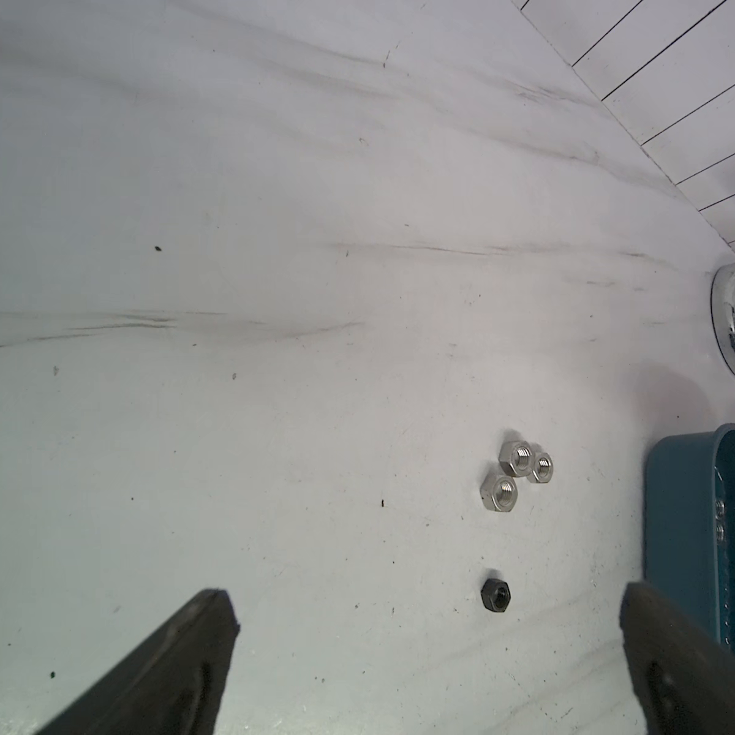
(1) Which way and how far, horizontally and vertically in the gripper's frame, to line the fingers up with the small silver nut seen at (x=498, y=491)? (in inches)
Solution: right 2.6, down 4.8
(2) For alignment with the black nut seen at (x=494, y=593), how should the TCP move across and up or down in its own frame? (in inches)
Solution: right 2.3, down 6.5
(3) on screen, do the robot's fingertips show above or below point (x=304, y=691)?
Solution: above
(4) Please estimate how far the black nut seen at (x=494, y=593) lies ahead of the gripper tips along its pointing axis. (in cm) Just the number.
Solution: 12.2
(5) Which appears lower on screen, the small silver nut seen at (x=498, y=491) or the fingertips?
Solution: the fingertips
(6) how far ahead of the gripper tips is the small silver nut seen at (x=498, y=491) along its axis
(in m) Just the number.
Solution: 0.167
